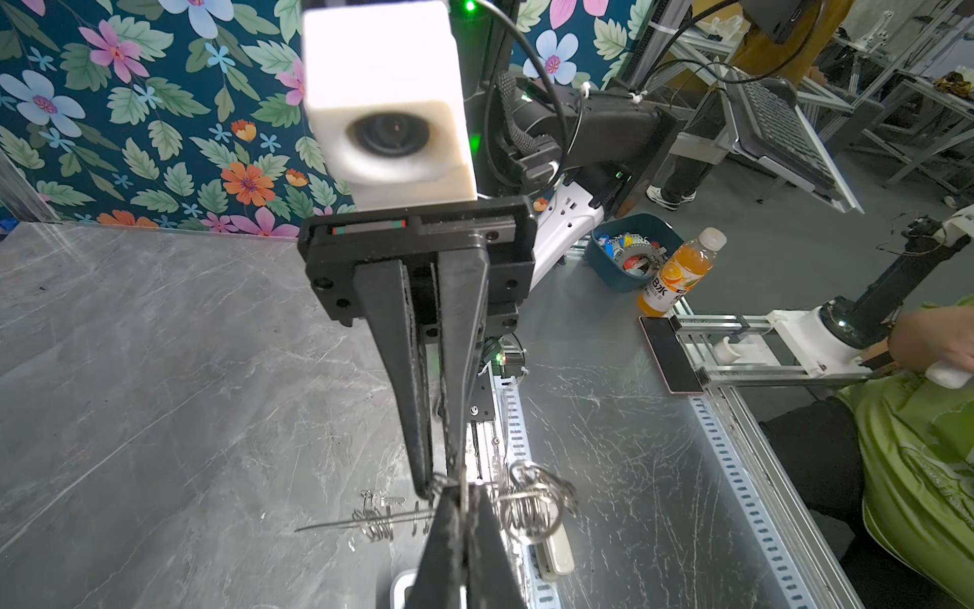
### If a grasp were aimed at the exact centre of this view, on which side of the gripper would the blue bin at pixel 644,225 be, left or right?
right

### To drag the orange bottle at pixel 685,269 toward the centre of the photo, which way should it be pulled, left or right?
left

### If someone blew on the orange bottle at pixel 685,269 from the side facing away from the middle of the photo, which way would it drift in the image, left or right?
left

